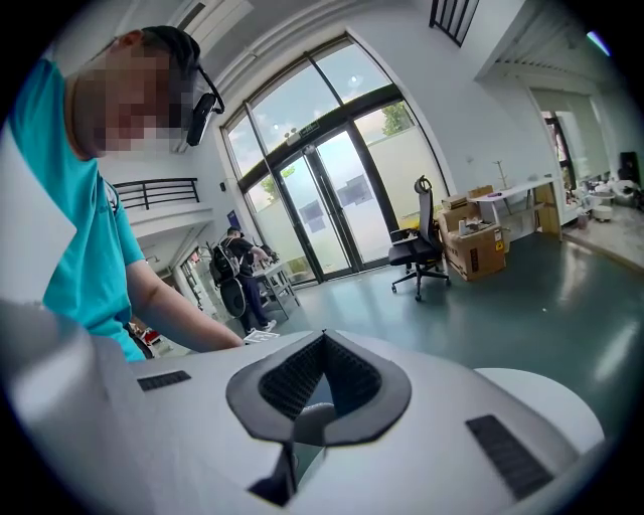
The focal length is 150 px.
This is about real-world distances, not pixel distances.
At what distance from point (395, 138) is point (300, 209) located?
2.036 metres

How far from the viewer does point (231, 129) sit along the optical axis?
272.9cm

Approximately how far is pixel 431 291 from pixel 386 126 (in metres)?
2.451

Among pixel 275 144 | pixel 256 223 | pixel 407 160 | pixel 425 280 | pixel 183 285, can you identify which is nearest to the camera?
pixel 425 280

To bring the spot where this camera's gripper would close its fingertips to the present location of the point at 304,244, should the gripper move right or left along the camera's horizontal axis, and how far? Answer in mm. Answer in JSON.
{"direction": "left", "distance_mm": 370}

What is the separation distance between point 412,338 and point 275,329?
1.774 meters

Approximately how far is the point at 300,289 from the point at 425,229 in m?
2.590

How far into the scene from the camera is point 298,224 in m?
2.877

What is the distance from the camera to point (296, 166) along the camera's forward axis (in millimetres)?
2535

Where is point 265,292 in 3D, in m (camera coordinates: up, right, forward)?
(-0.586, -0.984, 2.425)

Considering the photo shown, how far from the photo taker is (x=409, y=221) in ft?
7.242

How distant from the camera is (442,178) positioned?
5.820 ft

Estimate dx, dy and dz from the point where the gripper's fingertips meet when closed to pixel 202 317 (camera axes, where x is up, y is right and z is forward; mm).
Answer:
(-83, -267, 171)

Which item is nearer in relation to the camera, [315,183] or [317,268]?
[315,183]

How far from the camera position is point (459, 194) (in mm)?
1514

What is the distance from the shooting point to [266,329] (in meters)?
2.049

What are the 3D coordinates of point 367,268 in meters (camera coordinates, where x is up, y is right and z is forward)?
(-0.194, 0.795, 2.677)

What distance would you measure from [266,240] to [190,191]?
8.261 feet

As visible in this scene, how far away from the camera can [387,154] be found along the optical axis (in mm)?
1979

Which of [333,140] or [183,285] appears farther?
[183,285]

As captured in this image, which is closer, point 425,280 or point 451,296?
point 451,296

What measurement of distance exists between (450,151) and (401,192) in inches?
36.10

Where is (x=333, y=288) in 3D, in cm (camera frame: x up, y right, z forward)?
(-53.9, 17.1, 261.2)

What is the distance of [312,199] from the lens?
2645 millimetres

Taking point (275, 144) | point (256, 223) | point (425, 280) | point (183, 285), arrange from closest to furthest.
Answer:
point (425, 280)
point (275, 144)
point (256, 223)
point (183, 285)

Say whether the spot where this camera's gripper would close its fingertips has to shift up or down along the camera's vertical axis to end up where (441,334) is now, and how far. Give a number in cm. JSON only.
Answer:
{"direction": "down", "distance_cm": 53.8}

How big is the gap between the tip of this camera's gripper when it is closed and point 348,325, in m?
1.613
